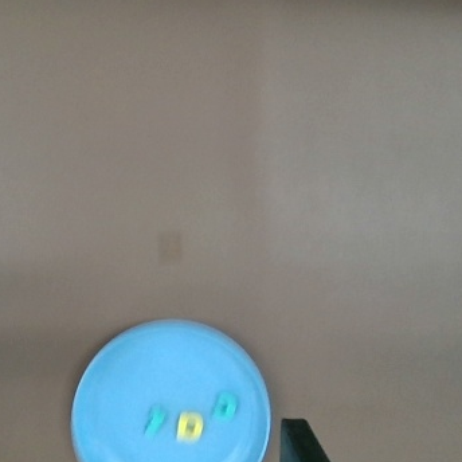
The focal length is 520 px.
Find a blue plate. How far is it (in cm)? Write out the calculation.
Location: (172, 418)
Endpoints: (71, 420), (269, 420)
Size in pixels = 269 − 71 = 198 px
Actual size ≈ 19.9 cm
Depth = focal length × actual size ÷ size in pixels = 520 × 19.9 ÷ 198 = 52.3 cm
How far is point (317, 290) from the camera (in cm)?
54.0
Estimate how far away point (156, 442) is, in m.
0.537
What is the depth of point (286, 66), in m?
0.536
